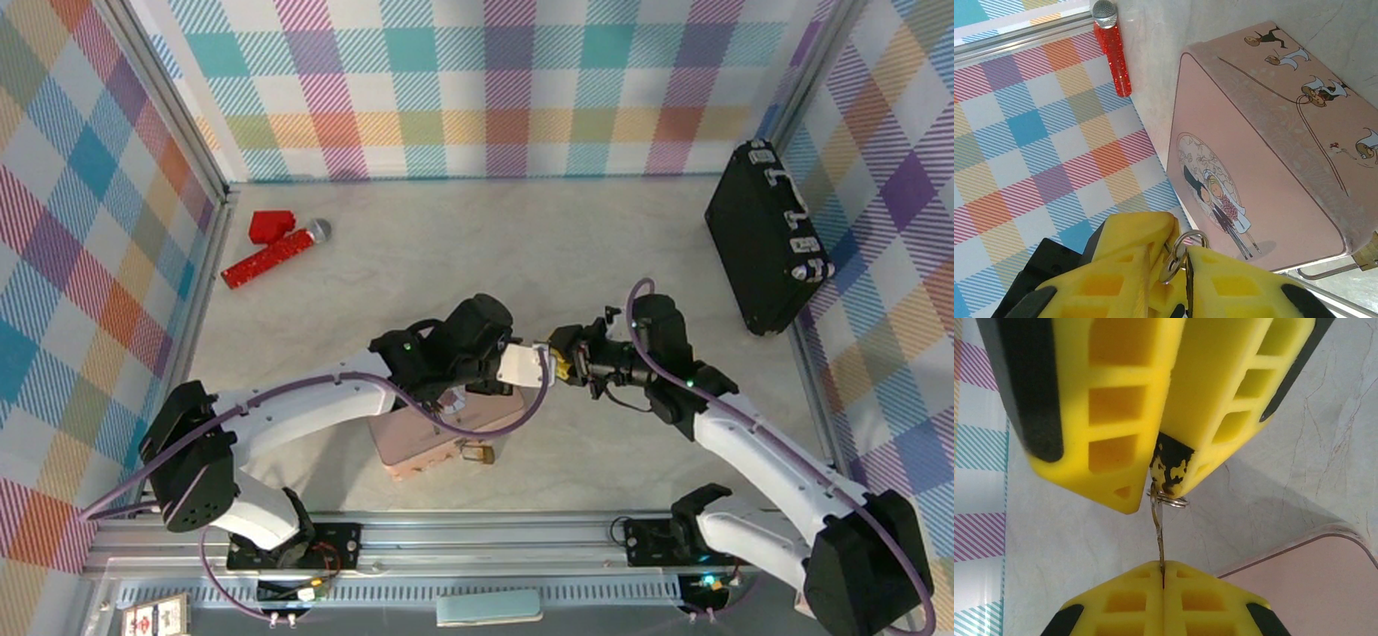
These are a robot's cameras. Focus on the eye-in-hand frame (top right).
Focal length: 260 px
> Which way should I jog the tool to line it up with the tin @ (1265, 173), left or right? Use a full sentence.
To bring the tool in line with the tin @ (1265, 173), nudge it right.
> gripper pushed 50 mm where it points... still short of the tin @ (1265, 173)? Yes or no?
Yes
